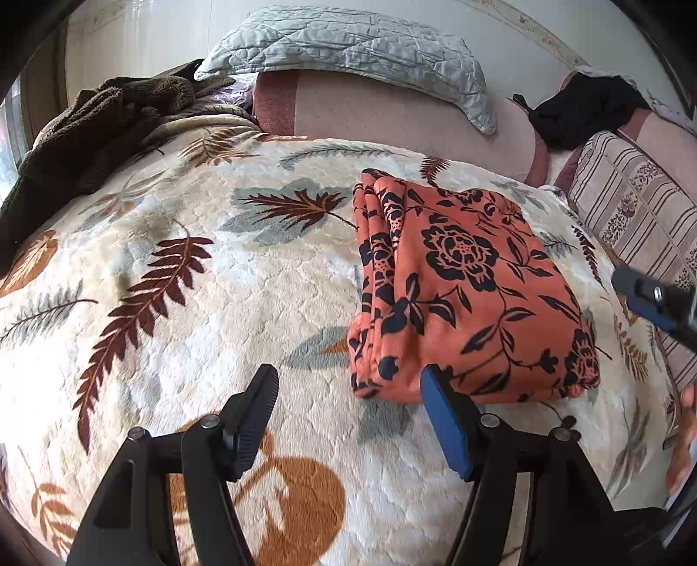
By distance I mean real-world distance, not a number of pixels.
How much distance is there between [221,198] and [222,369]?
0.173m

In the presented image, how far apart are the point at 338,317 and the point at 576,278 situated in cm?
38.8

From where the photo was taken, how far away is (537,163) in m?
0.540

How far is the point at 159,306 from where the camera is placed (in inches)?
5.96

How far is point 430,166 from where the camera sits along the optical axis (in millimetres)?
396

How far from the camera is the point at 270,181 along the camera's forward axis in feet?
0.894

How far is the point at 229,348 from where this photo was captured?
0.486 feet

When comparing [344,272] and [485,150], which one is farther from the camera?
[485,150]

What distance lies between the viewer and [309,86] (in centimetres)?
45.2

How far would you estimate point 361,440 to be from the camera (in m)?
0.130

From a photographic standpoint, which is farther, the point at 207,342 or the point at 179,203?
the point at 179,203

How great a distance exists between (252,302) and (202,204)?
124 millimetres

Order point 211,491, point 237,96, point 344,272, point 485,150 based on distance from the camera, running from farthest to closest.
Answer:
1. point 485,150
2. point 237,96
3. point 344,272
4. point 211,491

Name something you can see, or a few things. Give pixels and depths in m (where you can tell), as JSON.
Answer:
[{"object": "black garment", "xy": [583, 109]}, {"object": "grey quilted pillow", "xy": [349, 47]}, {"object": "brown fuzzy garment", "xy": [87, 131]}, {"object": "striped cushion", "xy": [631, 204]}, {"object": "cream leaf-patterned blanket", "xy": [174, 283], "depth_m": 0.164}]

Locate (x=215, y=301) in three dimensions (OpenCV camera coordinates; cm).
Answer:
(-8.9, 0.1, 16.5)

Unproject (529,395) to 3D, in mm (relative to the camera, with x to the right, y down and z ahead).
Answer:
(120, 63, 139)

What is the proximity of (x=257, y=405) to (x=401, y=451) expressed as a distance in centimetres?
9.0

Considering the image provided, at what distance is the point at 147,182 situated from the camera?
23.5 centimetres
